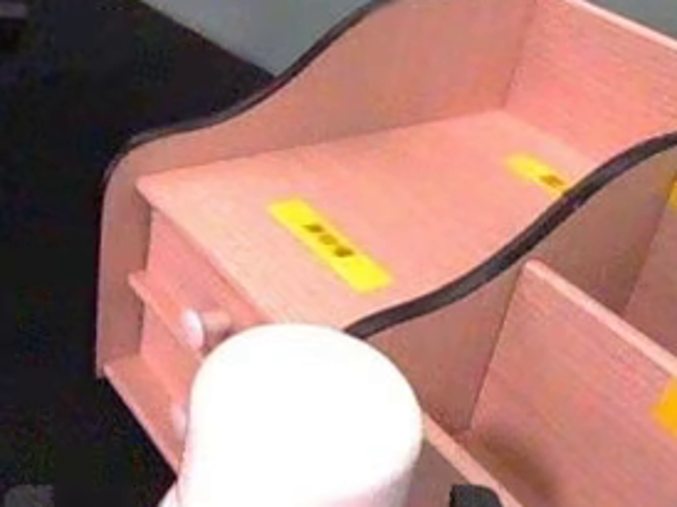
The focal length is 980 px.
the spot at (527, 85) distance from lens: 400mm.
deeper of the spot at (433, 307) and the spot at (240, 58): The spot at (240, 58).
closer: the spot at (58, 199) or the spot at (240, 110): The spot at (240, 110).
